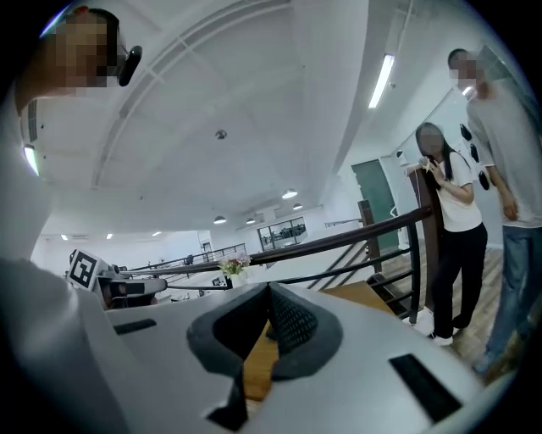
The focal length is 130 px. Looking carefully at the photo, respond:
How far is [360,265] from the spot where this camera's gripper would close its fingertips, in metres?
0.844

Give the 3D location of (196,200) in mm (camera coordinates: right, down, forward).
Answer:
(-2934, -756, 4644)

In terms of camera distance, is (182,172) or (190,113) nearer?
(190,113)

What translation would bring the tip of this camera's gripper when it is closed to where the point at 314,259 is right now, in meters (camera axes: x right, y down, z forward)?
(0.734, 0.606, 1.881)

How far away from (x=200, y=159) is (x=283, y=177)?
2.937m

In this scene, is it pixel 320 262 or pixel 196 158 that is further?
pixel 196 158

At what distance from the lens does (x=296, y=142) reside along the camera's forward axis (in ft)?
10.318

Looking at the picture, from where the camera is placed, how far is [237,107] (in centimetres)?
188.0

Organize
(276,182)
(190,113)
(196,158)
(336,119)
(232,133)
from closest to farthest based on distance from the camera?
(336,119) → (190,113) → (232,133) → (196,158) → (276,182)

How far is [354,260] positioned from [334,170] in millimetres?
1912

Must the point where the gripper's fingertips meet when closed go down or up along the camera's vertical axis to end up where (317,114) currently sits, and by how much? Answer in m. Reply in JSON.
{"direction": "up", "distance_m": 1.900}

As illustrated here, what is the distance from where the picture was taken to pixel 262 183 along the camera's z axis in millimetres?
4802

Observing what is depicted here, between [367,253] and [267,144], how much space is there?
3.274 meters

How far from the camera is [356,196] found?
2.716 m

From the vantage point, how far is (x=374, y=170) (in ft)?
8.534

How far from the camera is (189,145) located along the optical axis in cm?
236.1

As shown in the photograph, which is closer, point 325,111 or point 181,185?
point 325,111

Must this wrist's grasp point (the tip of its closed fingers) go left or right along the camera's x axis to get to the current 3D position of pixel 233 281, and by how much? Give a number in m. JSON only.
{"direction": "left", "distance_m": 0.231}

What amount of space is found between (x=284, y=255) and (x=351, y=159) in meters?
3.243

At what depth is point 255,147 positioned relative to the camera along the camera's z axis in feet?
9.898

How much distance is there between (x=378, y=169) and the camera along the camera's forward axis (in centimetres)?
256.0

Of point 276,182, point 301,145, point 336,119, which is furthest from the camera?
point 276,182

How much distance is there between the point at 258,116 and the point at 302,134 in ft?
4.166

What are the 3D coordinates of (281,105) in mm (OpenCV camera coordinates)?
(224, -2247, 2034)

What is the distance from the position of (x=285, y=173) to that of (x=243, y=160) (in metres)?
1.731

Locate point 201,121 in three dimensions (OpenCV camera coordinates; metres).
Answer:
(-1.315, -1.890, 1.948)

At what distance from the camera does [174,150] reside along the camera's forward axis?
2.327 metres
